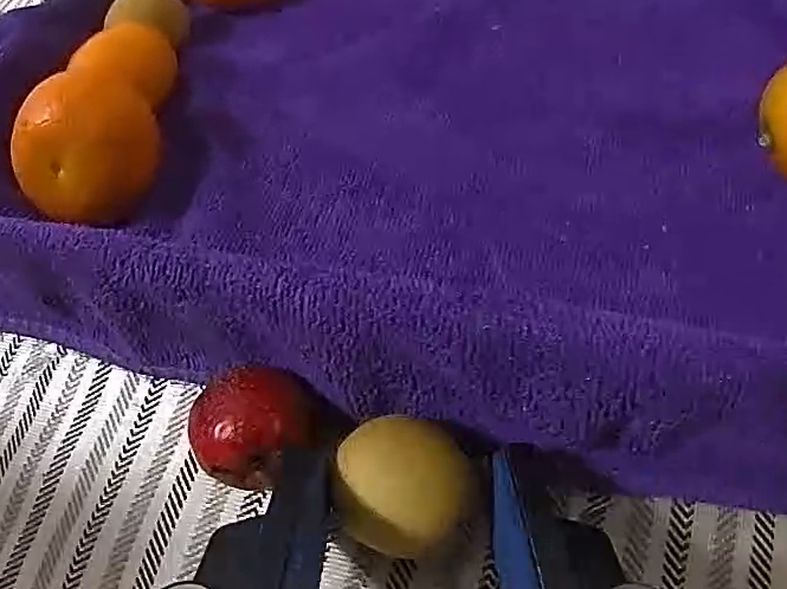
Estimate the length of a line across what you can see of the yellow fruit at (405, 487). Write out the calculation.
Real size ≈ 2.3 cm
Edges: (405, 416), (405, 558)
Size in pixels = 558 - 416 = 142 px
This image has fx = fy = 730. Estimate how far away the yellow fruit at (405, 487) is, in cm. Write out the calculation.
Distance from the camera = focal length · real size / size in pixels = 730 · 2.3 / 142 = 11.8 cm
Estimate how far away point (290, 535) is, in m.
0.09
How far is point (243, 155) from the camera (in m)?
0.18
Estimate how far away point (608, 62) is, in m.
0.19
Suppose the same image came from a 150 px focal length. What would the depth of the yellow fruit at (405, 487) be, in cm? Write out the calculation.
Distance from the camera = focal length · real size / size in pixels = 150 · 2.3 / 142 = 2.4 cm
